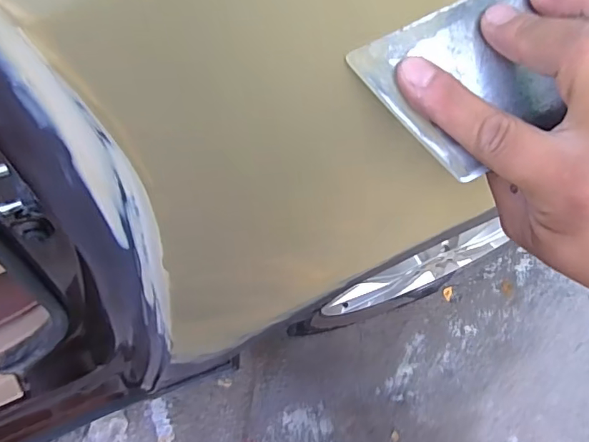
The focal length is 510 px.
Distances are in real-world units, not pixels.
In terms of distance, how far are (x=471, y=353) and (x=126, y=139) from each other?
105.9 cm

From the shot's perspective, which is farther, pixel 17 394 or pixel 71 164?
pixel 17 394

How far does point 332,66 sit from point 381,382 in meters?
1.020

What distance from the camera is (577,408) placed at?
104.0 centimetres

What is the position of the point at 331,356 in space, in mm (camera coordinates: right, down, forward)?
(93, 316, 1163)

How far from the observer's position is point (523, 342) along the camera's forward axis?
1102 millimetres

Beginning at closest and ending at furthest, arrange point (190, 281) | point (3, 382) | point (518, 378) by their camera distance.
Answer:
point (190, 281)
point (3, 382)
point (518, 378)

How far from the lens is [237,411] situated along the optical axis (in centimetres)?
117.3

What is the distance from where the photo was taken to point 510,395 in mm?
1072

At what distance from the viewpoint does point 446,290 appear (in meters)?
1.145

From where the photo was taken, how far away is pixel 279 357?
1.202m

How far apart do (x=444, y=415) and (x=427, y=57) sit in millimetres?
1039

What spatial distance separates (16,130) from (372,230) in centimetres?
23.9

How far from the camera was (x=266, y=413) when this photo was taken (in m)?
1.161

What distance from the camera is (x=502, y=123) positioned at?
0.203 m

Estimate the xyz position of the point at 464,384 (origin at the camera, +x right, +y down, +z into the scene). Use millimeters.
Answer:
(391, 374, 1090)

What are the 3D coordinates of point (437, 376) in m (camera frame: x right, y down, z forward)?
(0.333, 0.358, 1.107)

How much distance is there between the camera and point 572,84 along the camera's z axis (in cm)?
18.1

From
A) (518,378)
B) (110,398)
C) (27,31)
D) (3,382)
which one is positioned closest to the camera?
(27,31)

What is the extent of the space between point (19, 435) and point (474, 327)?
2.998 feet

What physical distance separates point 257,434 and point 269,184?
39.90 inches

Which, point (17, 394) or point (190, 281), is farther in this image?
point (17, 394)

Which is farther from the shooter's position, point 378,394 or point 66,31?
point 378,394
